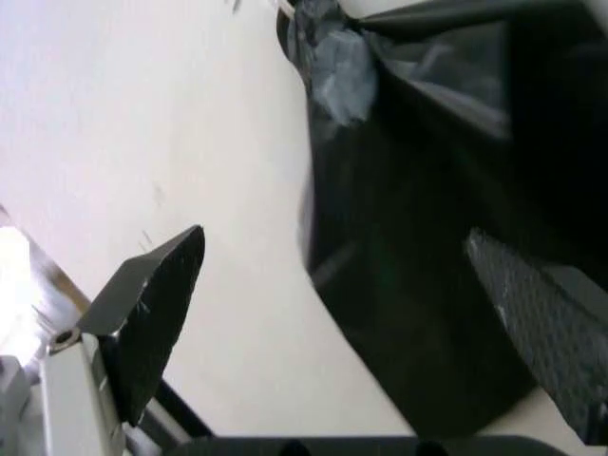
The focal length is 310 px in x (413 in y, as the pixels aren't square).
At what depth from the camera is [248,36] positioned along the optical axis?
13.86 inches

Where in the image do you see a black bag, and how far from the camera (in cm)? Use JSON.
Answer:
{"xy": [427, 218], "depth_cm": 31.3}

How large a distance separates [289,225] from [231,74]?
16.6cm

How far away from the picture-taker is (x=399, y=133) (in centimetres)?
28.8

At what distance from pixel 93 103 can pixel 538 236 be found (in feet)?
2.01

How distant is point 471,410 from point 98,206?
68.5cm

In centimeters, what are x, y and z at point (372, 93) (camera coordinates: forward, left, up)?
(28.3, -6.8, 9.4)

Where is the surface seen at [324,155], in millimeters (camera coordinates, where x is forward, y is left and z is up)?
(323, -26, 59)

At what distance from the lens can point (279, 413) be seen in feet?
2.14

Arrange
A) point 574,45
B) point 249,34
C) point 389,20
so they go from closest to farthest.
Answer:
point 574,45 < point 389,20 < point 249,34

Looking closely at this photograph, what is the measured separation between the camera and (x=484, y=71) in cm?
23.2

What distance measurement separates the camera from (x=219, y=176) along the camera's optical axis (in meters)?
0.45

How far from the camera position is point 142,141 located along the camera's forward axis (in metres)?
0.48

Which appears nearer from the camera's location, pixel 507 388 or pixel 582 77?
pixel 582 77

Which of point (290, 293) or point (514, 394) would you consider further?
point (290, 293)

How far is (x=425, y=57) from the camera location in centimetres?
24.6

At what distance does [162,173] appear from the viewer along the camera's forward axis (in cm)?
49.6

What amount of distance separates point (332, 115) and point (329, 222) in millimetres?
91
